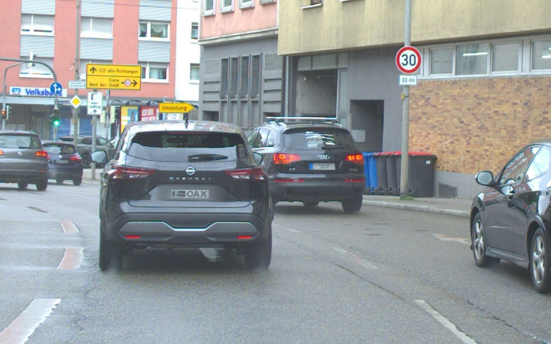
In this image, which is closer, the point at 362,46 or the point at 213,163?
the point at 213,163

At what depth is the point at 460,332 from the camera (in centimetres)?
1109

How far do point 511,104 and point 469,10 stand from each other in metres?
2.54

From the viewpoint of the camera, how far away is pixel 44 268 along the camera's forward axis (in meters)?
15.9

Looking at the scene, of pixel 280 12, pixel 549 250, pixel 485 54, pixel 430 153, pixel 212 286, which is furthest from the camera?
pixel 280 12

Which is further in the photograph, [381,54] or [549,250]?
[381,54]

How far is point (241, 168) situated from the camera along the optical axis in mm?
14797

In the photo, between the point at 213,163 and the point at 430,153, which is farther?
the point at 430,153

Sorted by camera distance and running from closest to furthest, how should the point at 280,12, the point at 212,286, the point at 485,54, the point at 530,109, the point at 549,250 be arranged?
the point at 549,250 < the point at 212,286 < the point at 530,109 < the point at 485,54 < the point at 280,12

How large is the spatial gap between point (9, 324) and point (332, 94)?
114 ft

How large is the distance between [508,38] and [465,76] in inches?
91.4

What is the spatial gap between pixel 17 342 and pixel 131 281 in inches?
162

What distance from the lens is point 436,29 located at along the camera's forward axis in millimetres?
34748

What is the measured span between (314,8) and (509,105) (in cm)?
1224

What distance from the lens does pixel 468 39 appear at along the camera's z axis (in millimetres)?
34152

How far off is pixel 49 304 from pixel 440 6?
23212 mm

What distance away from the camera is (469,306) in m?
12.8

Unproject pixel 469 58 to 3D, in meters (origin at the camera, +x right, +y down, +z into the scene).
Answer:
(4.47, -2.62, 34.14)

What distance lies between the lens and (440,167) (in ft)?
115

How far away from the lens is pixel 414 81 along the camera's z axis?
31732 millimetres

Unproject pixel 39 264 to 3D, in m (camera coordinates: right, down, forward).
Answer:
(-2.61, 1.02, 16.46)

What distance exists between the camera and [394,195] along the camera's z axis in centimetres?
3218

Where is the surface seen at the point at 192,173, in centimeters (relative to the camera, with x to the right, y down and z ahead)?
(-83, 1, 1478)
